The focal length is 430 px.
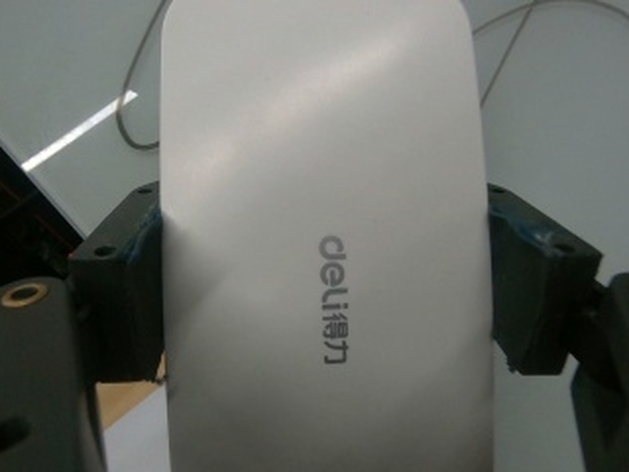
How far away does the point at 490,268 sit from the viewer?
0.094m

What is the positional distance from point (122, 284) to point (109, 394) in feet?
1.332

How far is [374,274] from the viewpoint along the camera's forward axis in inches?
3.60

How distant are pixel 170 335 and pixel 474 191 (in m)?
0.073

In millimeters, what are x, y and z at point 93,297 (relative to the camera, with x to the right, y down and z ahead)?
(-39, 11, 74)

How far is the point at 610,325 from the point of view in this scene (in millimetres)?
70

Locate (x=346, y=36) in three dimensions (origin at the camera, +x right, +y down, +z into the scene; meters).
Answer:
(0.007, -0.044, 0.094)

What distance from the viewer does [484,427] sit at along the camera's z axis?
0.313 ft

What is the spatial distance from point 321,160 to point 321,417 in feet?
0.181

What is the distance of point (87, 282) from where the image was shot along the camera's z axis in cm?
7.3

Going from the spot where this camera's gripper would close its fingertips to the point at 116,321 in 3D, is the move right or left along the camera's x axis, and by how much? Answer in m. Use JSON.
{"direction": "left", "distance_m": 0.036}

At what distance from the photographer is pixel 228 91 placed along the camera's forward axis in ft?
0.302

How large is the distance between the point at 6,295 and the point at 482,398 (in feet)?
0.313

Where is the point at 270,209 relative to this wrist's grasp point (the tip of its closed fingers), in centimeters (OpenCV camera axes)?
(-0.9, -0.1, -1.7)

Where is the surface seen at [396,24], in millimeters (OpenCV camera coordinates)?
(18, -47, 95)

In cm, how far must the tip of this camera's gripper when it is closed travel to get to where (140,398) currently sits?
34.9

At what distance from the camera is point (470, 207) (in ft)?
0.308

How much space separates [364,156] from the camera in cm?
9.3

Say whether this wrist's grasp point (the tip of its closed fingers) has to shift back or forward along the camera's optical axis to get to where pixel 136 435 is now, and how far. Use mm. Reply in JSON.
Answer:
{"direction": "forward", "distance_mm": 238}

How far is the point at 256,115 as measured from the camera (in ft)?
0.302

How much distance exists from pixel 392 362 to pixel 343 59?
6.6cm
